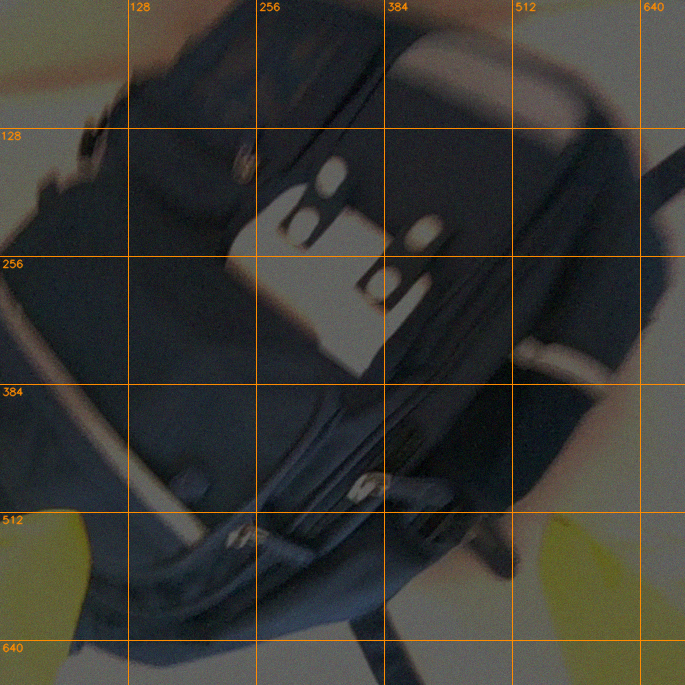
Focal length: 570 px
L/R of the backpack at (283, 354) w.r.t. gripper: left
